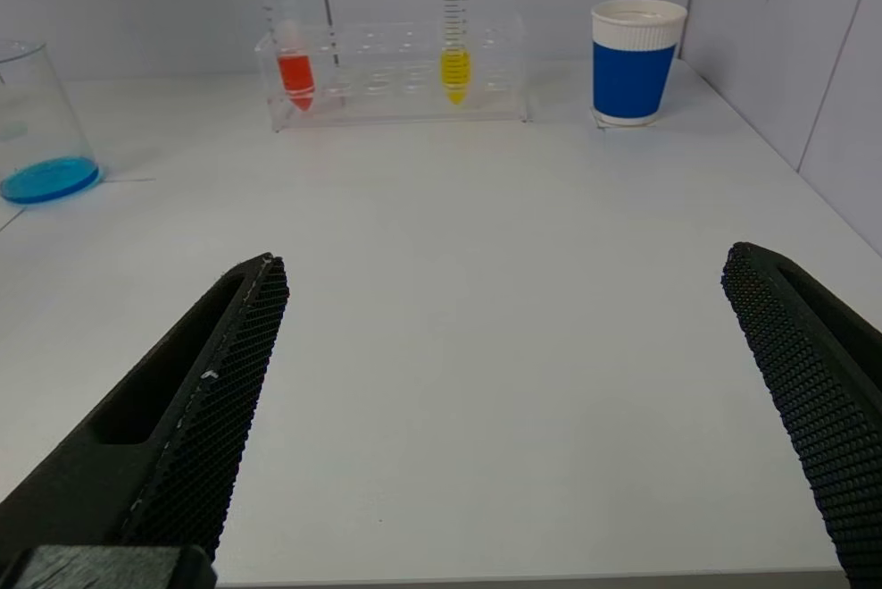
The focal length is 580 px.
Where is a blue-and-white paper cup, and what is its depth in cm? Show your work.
Position in the image: (636, 25)
Opposite edges: (594, 62), (670, 62)
Size in pixels = 670 - 594 = 76 px
True size: about 6.2 cm
Depth = focal length * true size / size in pixels = 580 * 6.2 / 76 = 47.3 cm
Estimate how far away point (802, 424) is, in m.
0.10
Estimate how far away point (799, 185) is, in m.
0.43
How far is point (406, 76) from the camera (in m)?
0.53
